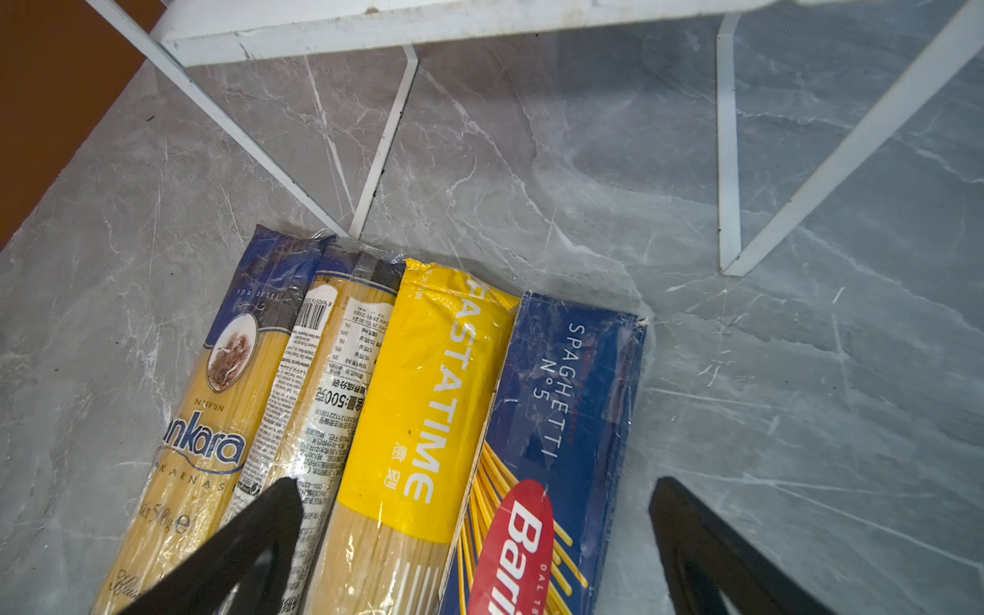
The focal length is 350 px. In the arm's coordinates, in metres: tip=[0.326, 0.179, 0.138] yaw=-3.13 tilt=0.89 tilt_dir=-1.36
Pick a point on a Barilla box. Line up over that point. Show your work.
Barilla box: pixel (528, 554)
Going straight down, the gripper lands at: (518, 476)
Gap right in the picture ≈ 0.003 m
Gap up in the picture ≈ -0.030 m
Picture right, in the arm's axes = (cos(yaw), sin(yaw)) = (cos(-3.13), sin(-3.13)) = (-1.000, -0.012)
Picture up, in the arm's axes = (-sin(yaw), cos(yaw)) = (0.012, -1.000)
Move = gap right × picture right + gap up × picture up = 0.003 × (-1.000, -0.012) + (-0.030) × (0.012, -1.000) = (-0.003, 0.030) m
Target = tip + move = (0.326, 0.179) + (-0.003, 0.030) = (0.323, 0.209) m
Length of the move = √((-0.003)² + 0.030²) = 0.030 m
Lined up before the move (within 0.02 m)? 0.030 ≥ 0.02, so no
